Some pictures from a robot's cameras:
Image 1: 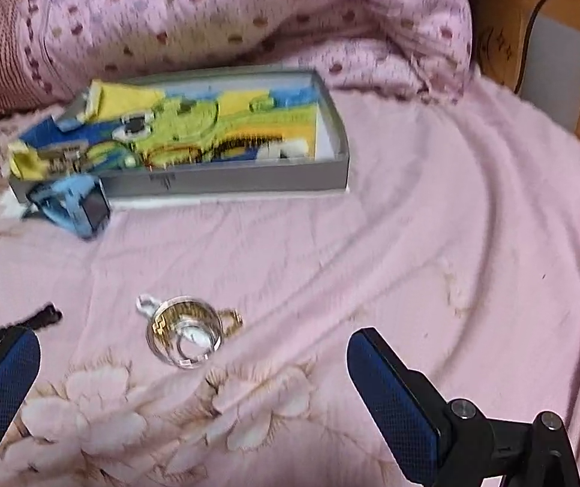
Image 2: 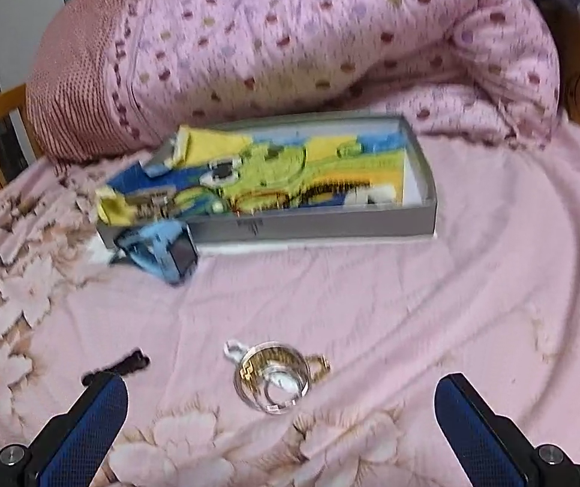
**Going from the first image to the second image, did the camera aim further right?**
no

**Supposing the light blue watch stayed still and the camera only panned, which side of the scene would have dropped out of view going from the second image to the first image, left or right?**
left

